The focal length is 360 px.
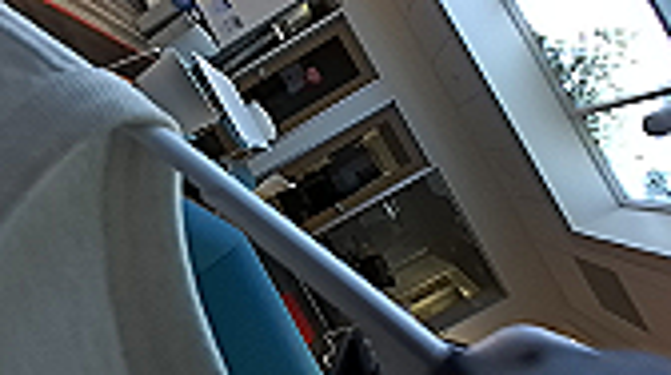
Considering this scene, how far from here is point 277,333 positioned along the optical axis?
55.92 inches

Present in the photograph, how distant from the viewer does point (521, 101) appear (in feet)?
11.166

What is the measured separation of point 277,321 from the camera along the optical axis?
1.441m

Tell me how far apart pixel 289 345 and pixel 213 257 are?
1.541 ft

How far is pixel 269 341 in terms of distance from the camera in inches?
55.35

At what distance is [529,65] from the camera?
343.1cm

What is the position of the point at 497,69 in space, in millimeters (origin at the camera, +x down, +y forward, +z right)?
(-1235, 3443, 1607)

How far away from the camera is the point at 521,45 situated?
11.299 ft

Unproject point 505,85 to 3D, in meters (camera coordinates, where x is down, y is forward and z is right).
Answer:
(-1.076, 3.429, 1.677)

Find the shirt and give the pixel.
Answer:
[81,229]

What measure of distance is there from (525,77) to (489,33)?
0.551 m

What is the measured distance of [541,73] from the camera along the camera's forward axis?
134.62 inches

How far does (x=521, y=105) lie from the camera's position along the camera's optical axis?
339.9cm

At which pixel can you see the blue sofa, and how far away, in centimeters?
(241, 301), 144.2 centimeters
